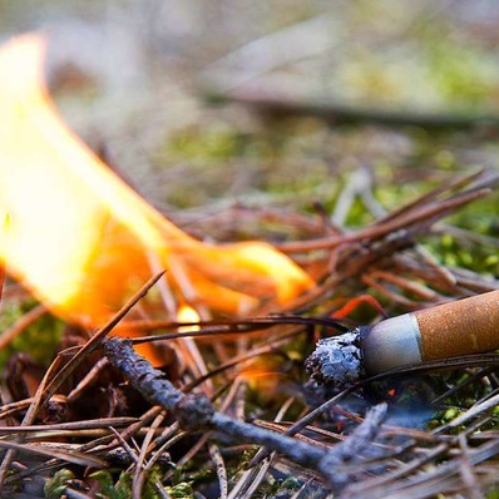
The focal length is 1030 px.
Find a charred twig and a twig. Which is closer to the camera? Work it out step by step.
Charred twig: pixel (227, 425), depth: about 12.4 cm
Twig: pixel (429, 120), depth: about 25.6 cm
Comparison: 12.4 < 25.6
Answer: charred twig
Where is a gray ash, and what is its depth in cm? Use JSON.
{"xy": [337, 360], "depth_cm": 13.5}
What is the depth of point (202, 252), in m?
0.176
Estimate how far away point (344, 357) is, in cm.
13.5
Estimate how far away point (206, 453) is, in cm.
14.4
